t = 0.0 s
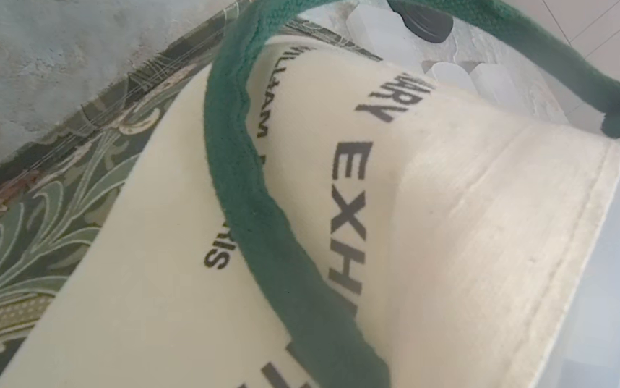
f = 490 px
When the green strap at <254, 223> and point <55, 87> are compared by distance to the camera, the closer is the green strap at <254, 223>.
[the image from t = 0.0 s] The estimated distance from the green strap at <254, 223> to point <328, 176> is 2.1 cm.
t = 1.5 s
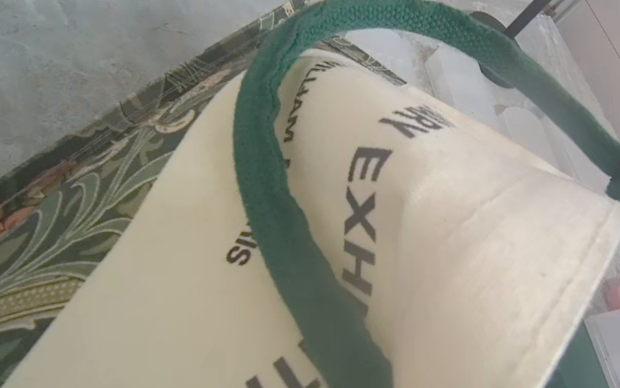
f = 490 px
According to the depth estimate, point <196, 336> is 12.4 cm from the camera.
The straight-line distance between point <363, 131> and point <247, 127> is 3.6 cm.
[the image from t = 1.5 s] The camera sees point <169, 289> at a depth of 13.4 cm.
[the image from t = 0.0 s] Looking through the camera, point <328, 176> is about 12.2 cm away.
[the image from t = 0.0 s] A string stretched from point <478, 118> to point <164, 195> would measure 8.9 cm.
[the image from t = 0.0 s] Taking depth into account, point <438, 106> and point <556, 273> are 5.1 cm apart.
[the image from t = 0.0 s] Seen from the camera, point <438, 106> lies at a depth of 11.3 cm.
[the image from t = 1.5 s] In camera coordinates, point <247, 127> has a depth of 14.6 cm.
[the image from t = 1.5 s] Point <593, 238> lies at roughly 8.3 cm from the camera.
